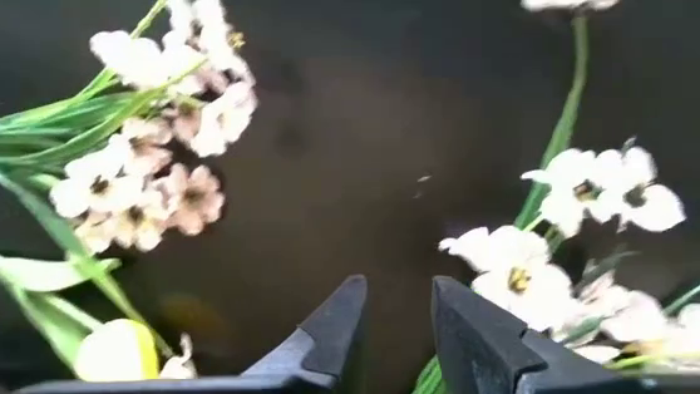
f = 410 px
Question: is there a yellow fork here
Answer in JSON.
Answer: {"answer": false}

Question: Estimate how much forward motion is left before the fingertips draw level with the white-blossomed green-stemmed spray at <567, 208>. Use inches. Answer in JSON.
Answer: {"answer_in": 1.6}

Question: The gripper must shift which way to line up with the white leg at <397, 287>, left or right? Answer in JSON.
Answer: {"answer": null}

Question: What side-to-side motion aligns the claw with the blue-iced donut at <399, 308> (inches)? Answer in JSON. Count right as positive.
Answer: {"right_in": null}

